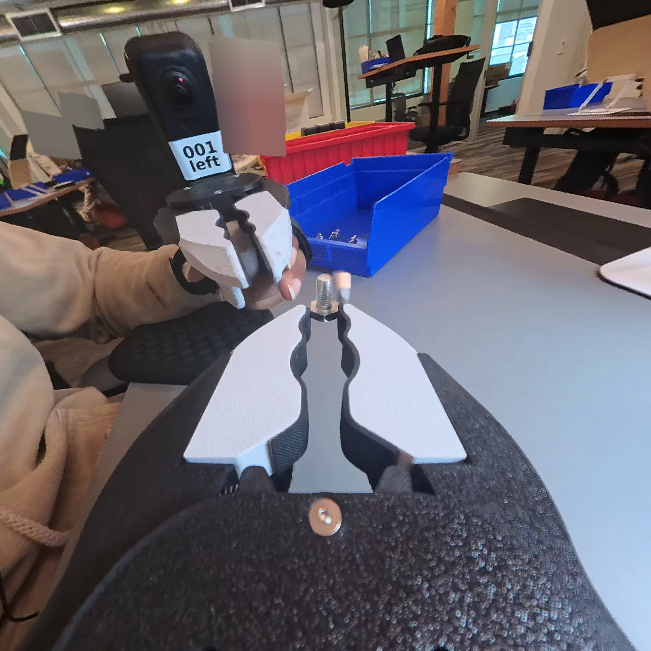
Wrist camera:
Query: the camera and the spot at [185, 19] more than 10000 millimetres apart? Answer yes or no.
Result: no
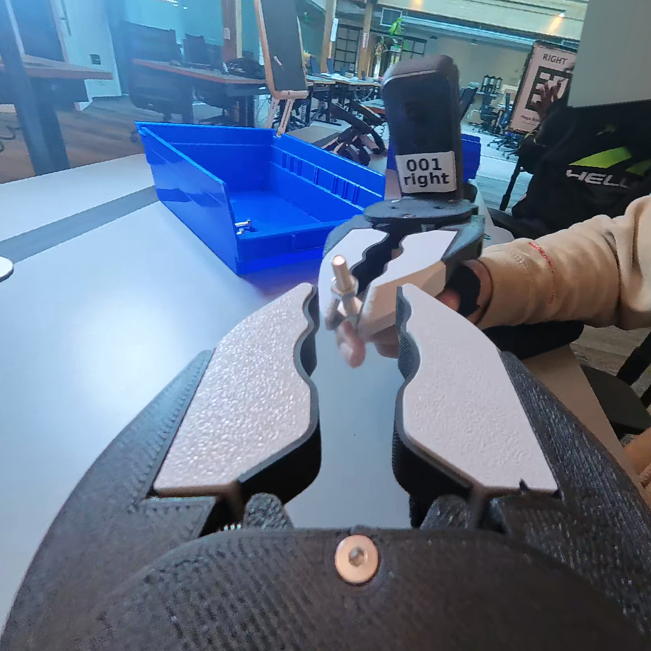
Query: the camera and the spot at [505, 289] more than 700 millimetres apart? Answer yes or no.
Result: no
